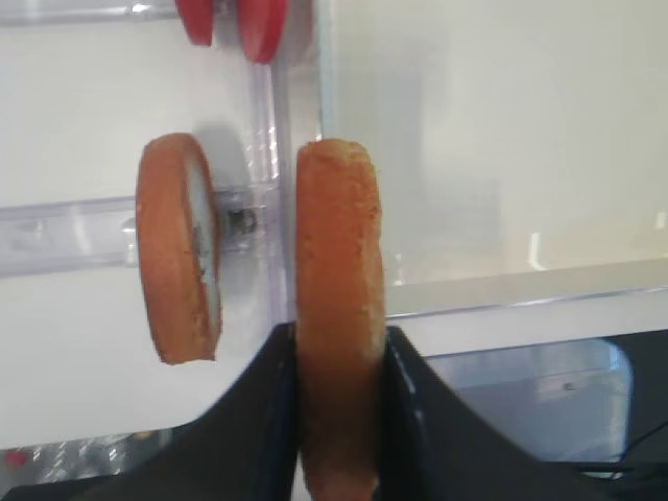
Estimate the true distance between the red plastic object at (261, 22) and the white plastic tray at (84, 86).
Roughly 11.1 cm
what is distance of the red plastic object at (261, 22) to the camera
Roughly 18.7 cm
